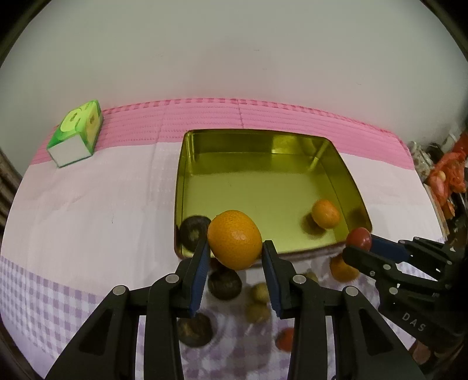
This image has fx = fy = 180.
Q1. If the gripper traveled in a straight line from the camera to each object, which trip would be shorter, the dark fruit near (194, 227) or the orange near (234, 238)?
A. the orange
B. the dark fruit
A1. A. the orange

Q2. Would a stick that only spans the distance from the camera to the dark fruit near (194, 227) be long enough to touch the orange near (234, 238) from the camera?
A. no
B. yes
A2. B. yes

